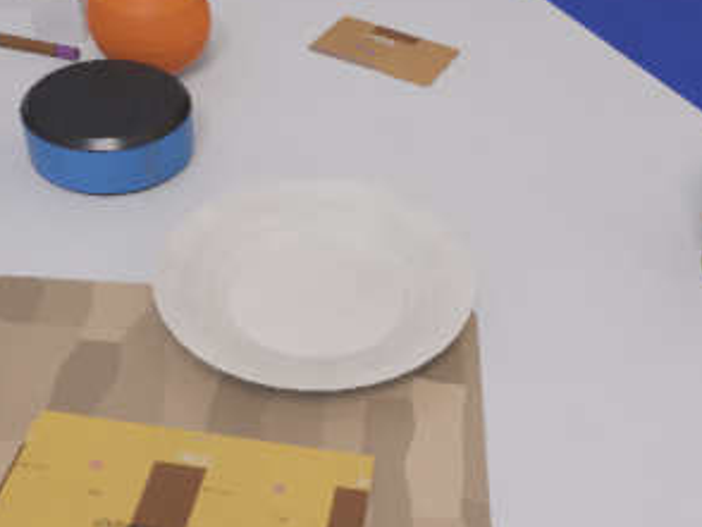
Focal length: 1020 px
Operator: Pick the nearer of the cube at pixel column 60, row 8 and the point at column 51, row 485.
Robot: point at column 51, row 485
Operator: Pick the nearer of the point at column 345, row 466 and the card at pixel column 385, row 51.
Robot: point at column 345, row 466
Operator: Pick the nearer of the point at column 419, row 32 and the point at column 524, row 473.
Robot: point at column 524, row 473
Operator: Pick the nearer of the point at column 96, row 327 and the point at column 137, row 463.
Robot: point at column 137, row 463
